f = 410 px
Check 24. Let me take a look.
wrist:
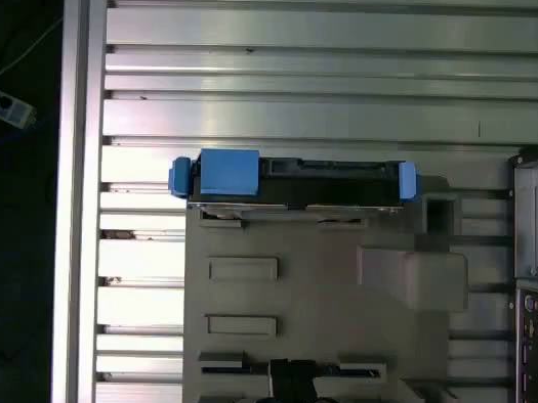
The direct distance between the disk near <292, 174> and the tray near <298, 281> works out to 0.16 metres.
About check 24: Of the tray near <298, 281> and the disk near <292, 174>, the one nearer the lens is the disk.
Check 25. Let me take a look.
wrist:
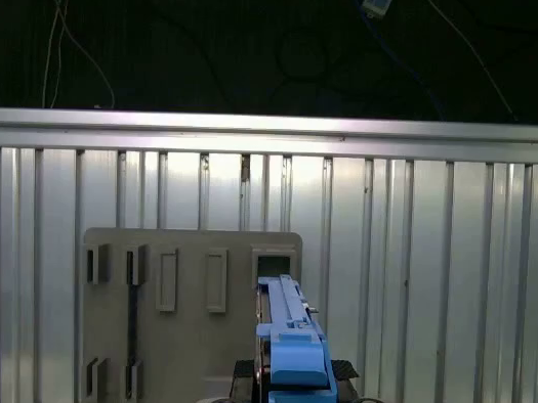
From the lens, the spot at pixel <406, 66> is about 1.23 metres away.
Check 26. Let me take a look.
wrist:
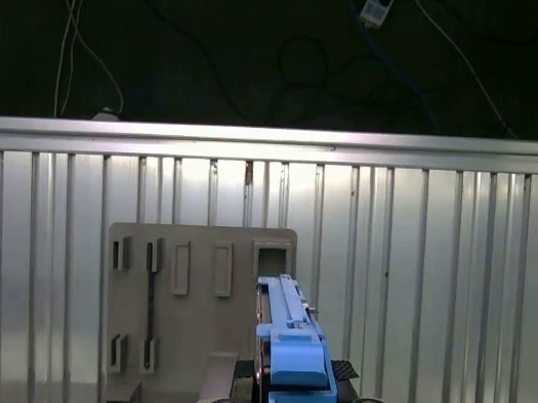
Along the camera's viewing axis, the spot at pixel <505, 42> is 1.31 metres out.
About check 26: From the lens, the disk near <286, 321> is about 0.16 metres away.
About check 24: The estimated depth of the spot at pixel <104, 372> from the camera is 0.33 metres.
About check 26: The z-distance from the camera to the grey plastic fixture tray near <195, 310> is 0.45 metres.
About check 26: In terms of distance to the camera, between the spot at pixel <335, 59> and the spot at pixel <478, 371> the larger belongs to the spot at pixel <335, 59>.
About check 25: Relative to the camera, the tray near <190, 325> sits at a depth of 0.38 metres.
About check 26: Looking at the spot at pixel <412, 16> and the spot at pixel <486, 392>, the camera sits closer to the spot at pixel <486, 392>.
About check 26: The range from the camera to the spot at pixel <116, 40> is 1.28 metres.
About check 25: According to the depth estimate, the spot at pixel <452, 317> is 0.40 metres from the camera.
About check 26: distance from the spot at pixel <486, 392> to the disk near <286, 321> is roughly 0.42 metres
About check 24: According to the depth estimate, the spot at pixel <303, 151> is 0.35 metres from the camera.
